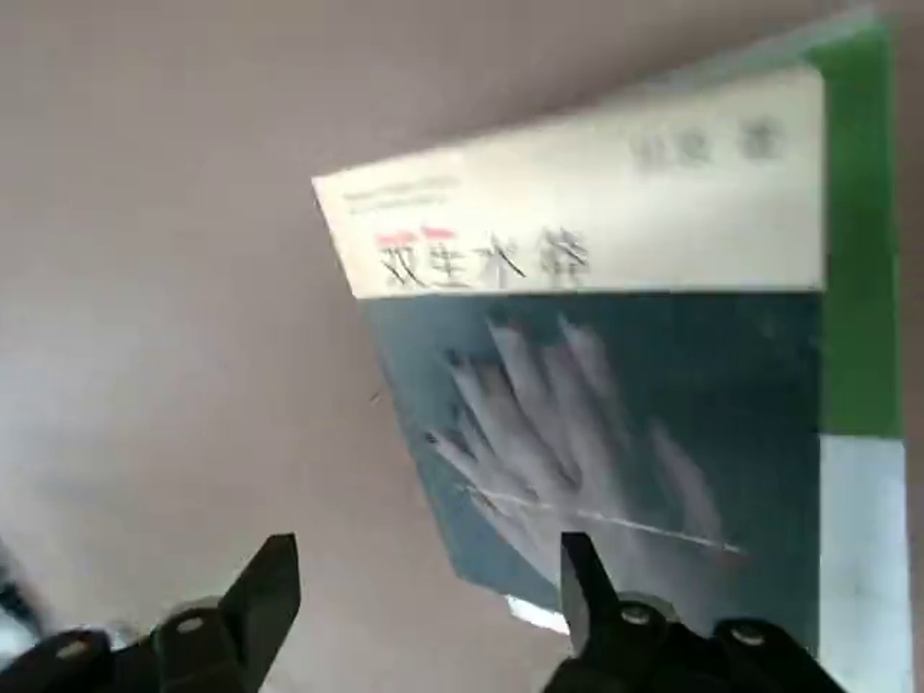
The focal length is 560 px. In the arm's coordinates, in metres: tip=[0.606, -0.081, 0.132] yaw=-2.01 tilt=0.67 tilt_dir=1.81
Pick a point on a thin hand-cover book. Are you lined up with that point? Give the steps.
Thin hand-cover book: at (621, 420)
Where the gripper would land if lowered straight down: (543, 411)
Error right in the image ≈ 0.030 m
Error up in the image ≈ 0.007 m
Image right, in the arm's axes = (cos(yaw), sin(yaw)) = (cos(-2.01), sin(-2.01)) = (-0.425, -0.905)
Image up, in the arm's axes = (-sin(yaw), cos(yaw)) = (0.905, -0.425)
Move = error right · image right + error up · image up = 0.030 · (-0.425, -0.905) + 0.007 · (0.905, -0.425) = (-0.006, -0.030) m
Goal = tip + move = (0.606, -0.081) + (-0.006, -0.030) = (0.600, -0.111) m
Distance to move = √((-0.006)² + (-0.030)²) = 0.031 m
Lined up (within 0.02 m)? 0.031 ≥ 0.02, so no
